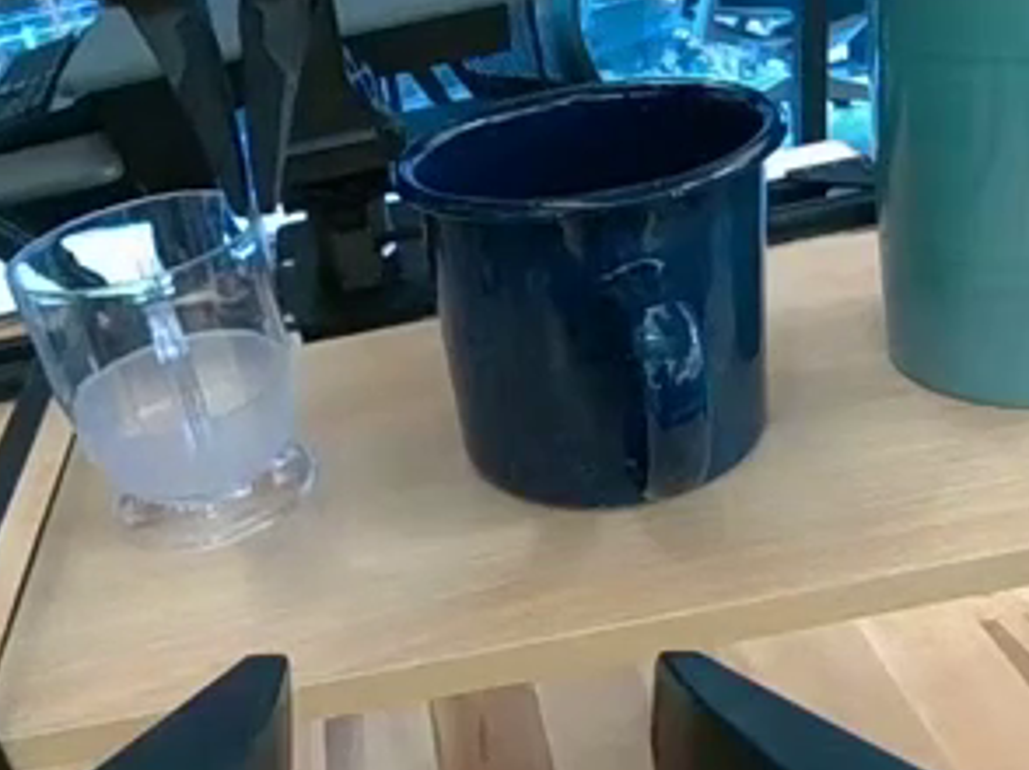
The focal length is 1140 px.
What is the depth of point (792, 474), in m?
0.31
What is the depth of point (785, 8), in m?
3.42
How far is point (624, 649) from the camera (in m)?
0.27
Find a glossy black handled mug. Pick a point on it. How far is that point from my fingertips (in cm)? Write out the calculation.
Where the fingertips would meet: at (485, 698), depth ≈ 10.9 cm
Glossy black handled mug: at (617, 155), depth ≈ 33.4 cm
Ahead = object depth - fingertip depth = 33.4 - 10.9 = 22.5 cm
Right of the fingertips ≈ 6.1 cm
Down from the fingertips ≈ -12.2 cm
Total distance = √(ahead² + right² + down²) = √(22.5² + 6.1² + (-12.2)²) = 26.3 cm
